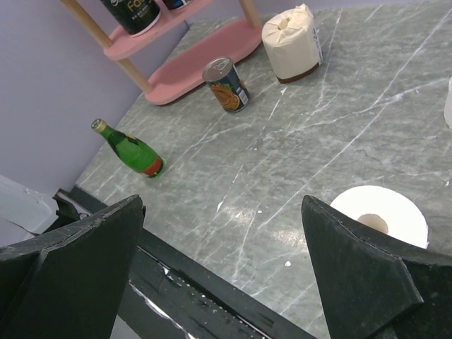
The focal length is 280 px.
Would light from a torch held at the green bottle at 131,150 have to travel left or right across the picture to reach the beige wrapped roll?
Right.

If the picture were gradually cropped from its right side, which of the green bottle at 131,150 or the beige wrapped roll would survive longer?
The green bottle.

